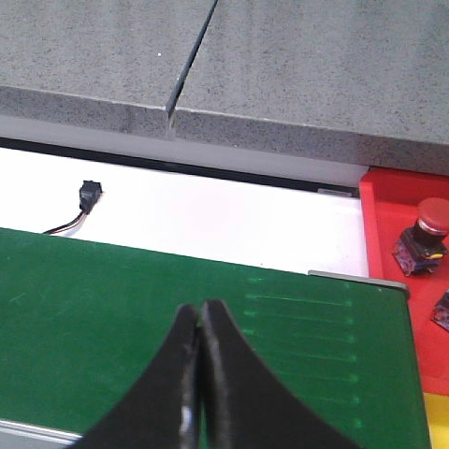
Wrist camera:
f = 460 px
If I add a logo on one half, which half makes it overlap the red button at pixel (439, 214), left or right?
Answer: right
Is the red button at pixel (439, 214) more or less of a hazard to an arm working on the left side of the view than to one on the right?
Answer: less
